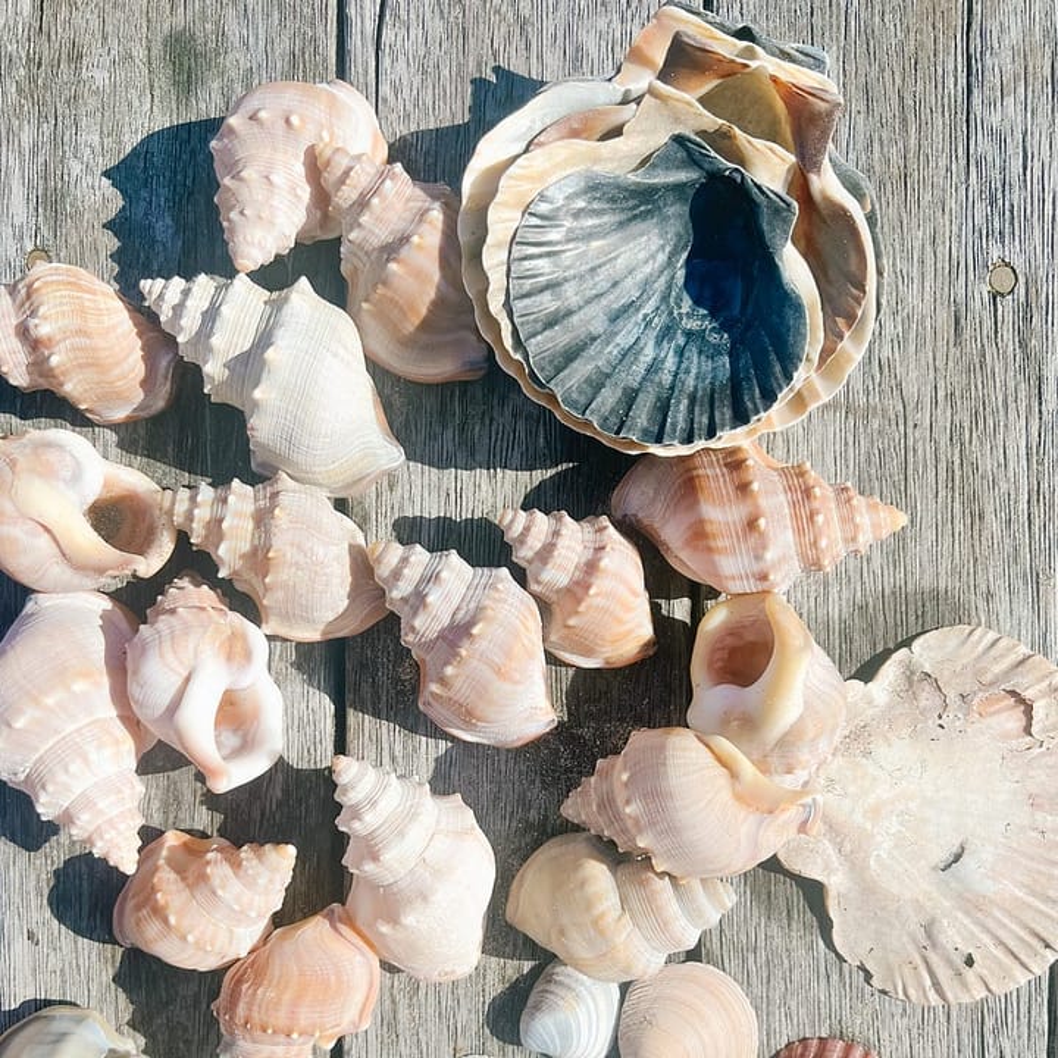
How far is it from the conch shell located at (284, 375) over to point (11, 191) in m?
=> 0.109 meters.
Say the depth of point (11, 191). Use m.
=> 0.440 meters.
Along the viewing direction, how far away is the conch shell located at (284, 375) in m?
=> 0.403 meters.
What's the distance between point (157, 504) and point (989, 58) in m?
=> 0.274 meters.
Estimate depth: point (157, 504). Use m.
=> 0.419 meters.
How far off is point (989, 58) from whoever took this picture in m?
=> 0.448 meters.
